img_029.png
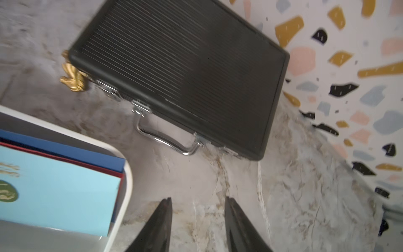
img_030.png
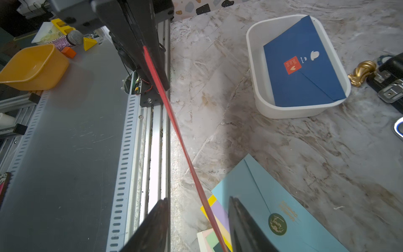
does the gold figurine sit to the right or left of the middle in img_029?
Left.
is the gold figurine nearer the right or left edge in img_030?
Right.
